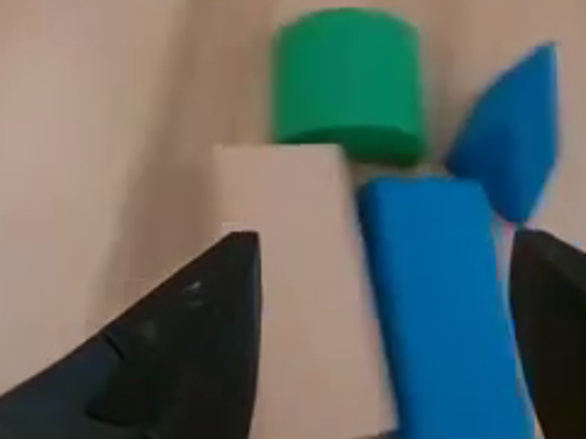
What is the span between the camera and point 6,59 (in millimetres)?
164

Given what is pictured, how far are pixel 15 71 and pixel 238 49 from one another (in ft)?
0.168

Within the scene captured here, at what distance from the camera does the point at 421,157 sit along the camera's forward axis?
0.185m

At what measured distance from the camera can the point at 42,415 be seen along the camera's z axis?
0.203ft

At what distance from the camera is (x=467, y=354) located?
0.169 m

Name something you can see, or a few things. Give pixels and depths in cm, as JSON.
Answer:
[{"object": "pale wood block", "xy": [301, 293], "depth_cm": 16.0}, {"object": "blue bar", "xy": [443, 318], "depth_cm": 16.9}, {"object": "green cylinder", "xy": [350, 81], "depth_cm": 17.5}, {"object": "blue wedge", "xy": [513, 130], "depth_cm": 18.9}]

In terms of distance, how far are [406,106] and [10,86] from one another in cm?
8.6

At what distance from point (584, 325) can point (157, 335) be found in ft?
0.144

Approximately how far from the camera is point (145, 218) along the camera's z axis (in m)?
0.167

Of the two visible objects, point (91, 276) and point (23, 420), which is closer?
point (23, 420)

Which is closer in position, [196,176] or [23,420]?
[23,420]

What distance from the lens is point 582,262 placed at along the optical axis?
0.094 m

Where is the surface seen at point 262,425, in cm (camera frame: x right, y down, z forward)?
(-0.6, 3.8, 15.2)

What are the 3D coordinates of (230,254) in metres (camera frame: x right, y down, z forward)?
(-0.008, 0.004, 0.098)

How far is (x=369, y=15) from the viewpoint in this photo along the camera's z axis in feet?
0.593

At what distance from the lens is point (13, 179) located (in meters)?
0.158

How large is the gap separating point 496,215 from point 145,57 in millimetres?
96
